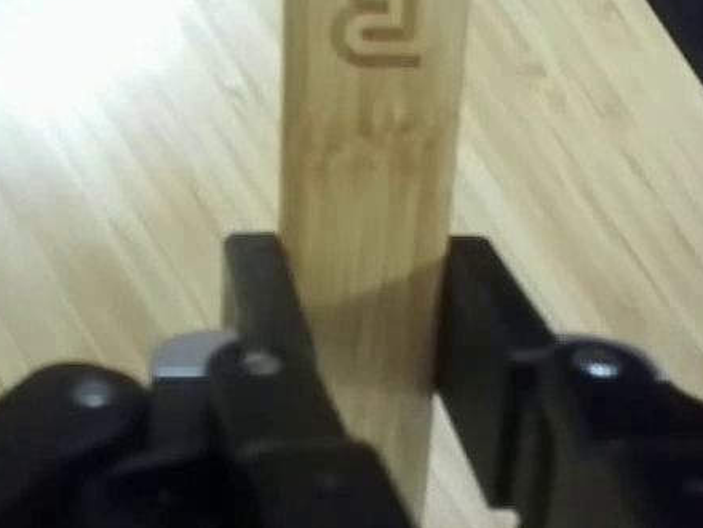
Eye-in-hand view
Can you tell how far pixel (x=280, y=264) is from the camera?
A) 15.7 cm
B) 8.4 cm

A)

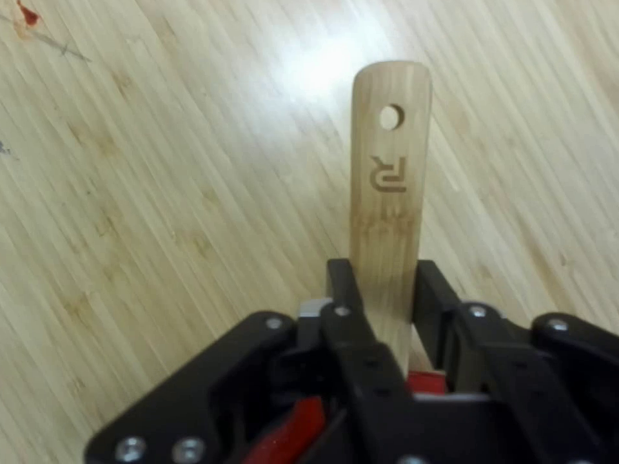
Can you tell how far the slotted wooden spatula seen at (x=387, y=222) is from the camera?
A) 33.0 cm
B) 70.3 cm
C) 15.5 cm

C)

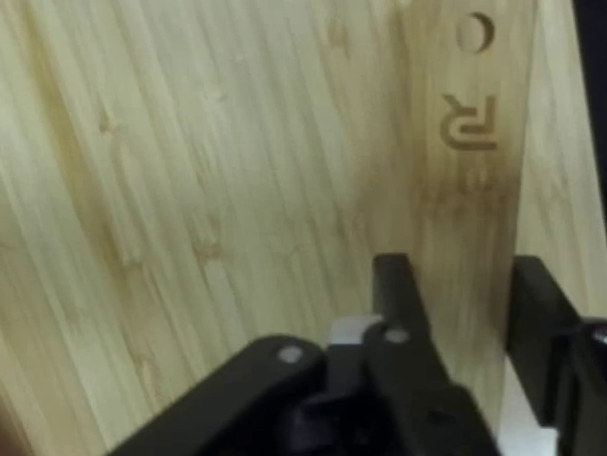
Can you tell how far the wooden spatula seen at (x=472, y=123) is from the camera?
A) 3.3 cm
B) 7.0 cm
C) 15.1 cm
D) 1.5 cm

C)

